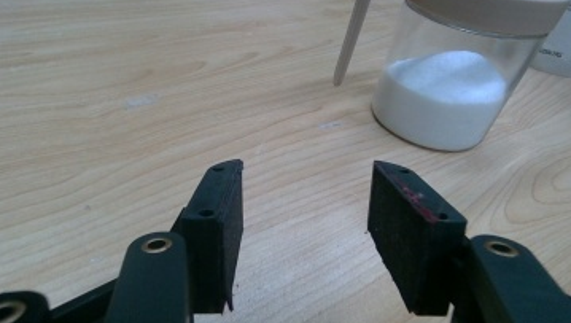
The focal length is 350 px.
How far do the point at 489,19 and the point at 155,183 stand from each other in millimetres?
183

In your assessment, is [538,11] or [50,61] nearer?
[538,11]

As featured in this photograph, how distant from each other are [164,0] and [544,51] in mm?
387

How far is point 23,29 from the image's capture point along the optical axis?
0.285 m

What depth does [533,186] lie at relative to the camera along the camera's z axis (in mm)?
209

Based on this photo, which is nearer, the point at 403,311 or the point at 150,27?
the point at 403,311

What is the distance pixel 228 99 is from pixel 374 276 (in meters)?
0.152

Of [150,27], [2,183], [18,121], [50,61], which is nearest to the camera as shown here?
[2,183]

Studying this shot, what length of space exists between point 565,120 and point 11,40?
0.441m

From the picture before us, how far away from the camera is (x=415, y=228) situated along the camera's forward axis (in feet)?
0.251

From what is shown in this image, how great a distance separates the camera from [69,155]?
18.1 cm

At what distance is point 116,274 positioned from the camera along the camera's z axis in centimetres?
13.5

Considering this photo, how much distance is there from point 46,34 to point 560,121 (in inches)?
16.52

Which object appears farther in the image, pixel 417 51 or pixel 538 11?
pixel 417 51

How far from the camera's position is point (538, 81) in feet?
1.066

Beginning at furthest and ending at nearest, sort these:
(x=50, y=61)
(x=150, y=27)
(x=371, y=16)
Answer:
(x=371, y=16), (x=150, y=27), (x=50, y=61)

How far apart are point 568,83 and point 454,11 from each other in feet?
0.779

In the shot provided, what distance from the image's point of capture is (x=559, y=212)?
0.636ft

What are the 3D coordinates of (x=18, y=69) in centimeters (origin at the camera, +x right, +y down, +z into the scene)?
(-19.0, -6.6, 23.9)

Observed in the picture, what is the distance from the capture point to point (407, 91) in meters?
0.213

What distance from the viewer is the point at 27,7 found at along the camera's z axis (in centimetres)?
32.0

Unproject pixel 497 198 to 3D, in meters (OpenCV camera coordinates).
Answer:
(0.119, 0.021, 0.197)

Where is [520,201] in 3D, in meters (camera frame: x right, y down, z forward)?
(0.133, 0.023, 0.198)
